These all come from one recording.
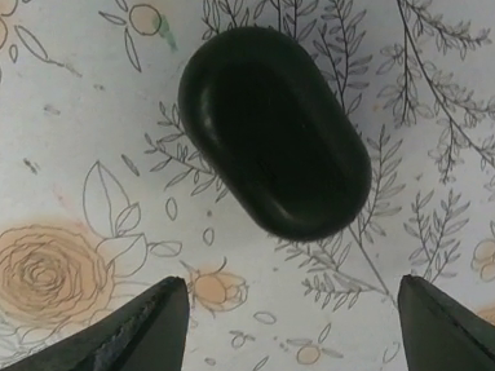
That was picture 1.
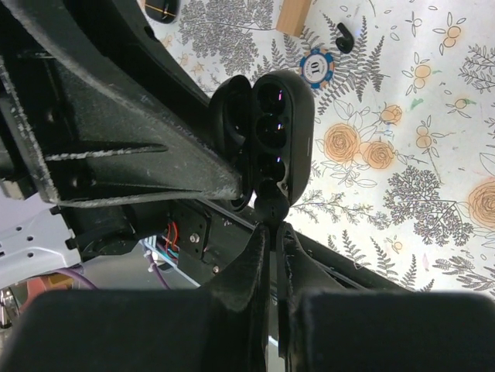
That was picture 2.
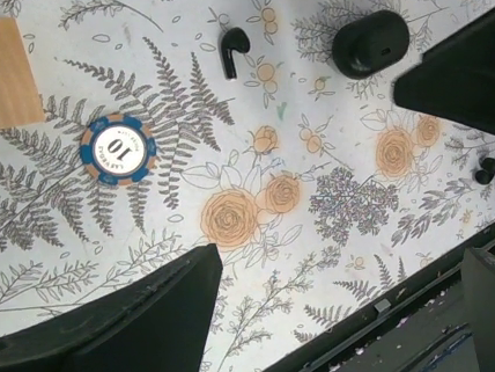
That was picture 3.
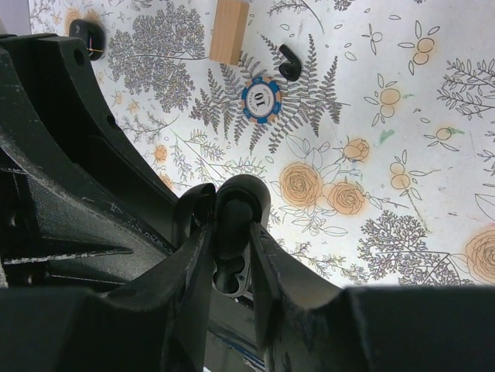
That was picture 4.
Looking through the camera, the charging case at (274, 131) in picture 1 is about 0.15 m away.
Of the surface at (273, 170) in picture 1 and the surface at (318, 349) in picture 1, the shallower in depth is the surface at (273, 170) in picture 1.
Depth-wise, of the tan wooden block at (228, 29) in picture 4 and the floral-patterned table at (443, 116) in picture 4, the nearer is the floral-patterned table.
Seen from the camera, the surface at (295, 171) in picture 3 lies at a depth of 0.35 m.
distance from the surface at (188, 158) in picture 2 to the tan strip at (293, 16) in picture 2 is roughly 0.26 m
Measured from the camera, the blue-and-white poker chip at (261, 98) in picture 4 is 0.29 m away.
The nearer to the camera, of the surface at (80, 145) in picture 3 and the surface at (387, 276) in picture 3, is the surface at (80, 145) in picture 3.
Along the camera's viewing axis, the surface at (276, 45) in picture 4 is 0.28 m out.
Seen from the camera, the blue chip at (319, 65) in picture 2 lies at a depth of 0.34 m.
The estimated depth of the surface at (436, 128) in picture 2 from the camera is 0.28 m.
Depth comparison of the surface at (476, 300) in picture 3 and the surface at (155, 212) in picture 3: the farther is the surface at (155, 212) in picture 3.
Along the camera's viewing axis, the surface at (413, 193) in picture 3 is 0.40 m out.
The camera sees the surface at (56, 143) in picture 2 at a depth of 0.14 m.
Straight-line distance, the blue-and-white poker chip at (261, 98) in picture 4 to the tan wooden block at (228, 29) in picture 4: 0.06 m.
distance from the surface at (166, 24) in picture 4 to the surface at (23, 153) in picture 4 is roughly 0.28 m
